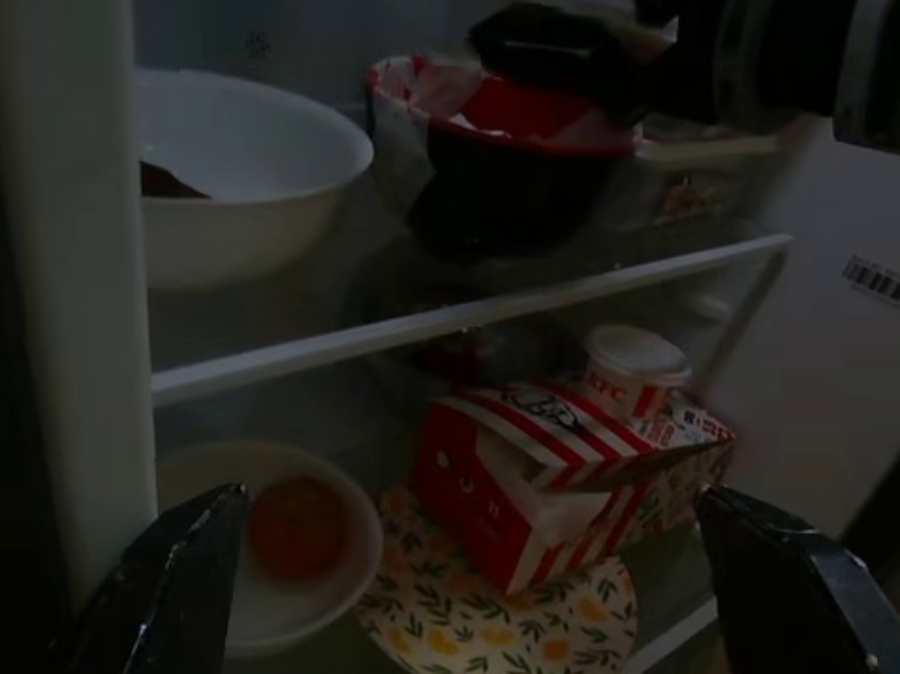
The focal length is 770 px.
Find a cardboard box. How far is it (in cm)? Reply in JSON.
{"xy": [543, 485], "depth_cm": 34.9}
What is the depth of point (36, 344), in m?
0.078
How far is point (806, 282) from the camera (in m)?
0.402
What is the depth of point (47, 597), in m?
0.084
